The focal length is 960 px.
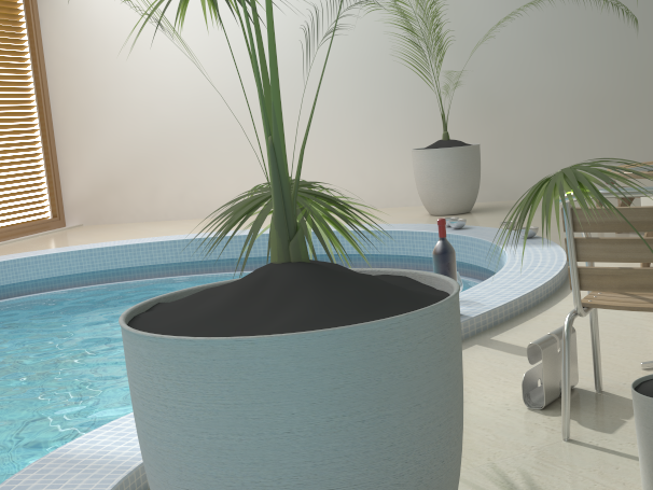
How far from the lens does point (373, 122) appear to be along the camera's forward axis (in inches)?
404

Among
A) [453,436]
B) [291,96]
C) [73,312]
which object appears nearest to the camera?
[453,436]

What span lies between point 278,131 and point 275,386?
51 cm

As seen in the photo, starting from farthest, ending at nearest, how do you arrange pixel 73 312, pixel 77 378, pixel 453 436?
pixel 73 312 > pixel 77 378 > pixel 453 436

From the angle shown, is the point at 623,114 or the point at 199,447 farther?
the point at 623,114

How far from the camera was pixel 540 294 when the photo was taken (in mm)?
4723

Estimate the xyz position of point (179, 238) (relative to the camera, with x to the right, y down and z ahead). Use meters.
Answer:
(-1.29, -0.06, 8.41)

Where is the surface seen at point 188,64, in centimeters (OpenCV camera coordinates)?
(-155, -203, 1080)

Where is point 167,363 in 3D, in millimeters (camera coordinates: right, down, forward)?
(-270, 202, 1634)

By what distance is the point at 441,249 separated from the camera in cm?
417

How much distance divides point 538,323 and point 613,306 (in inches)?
56.7

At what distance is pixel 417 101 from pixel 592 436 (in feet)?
24.9

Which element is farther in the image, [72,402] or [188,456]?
[72,402]

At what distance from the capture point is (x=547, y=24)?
31.4ft

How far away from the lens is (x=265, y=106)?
1.81m

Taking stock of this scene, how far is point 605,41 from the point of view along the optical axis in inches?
371

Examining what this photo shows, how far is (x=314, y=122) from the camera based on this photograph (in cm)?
1046

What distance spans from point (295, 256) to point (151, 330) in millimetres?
305

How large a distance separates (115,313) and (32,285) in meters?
1.63

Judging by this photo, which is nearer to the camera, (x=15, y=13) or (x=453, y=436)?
(x=453, y=436)

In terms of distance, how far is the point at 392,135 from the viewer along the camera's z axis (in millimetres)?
10220

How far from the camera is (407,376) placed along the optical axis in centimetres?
163

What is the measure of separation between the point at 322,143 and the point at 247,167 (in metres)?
0.93
